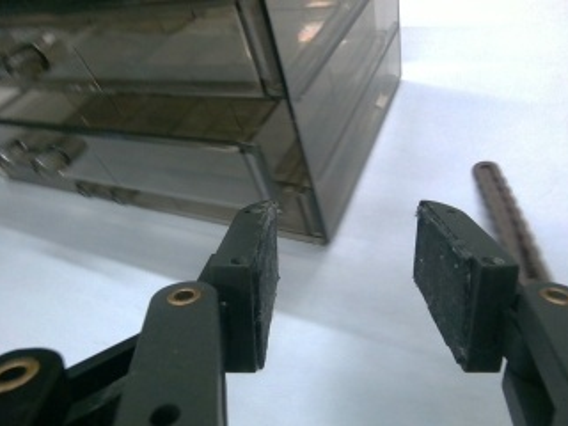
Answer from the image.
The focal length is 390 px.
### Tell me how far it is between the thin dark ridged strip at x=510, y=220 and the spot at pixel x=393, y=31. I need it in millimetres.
~120 mm.

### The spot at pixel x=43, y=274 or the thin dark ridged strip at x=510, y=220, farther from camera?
The spot at pixel x=43, y=274.

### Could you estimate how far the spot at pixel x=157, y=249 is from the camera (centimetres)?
~19.1 cm.

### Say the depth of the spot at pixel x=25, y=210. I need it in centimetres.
~24.3 cm.

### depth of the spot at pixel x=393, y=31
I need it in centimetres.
~20.1 cm.

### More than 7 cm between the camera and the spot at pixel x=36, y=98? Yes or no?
Yes.

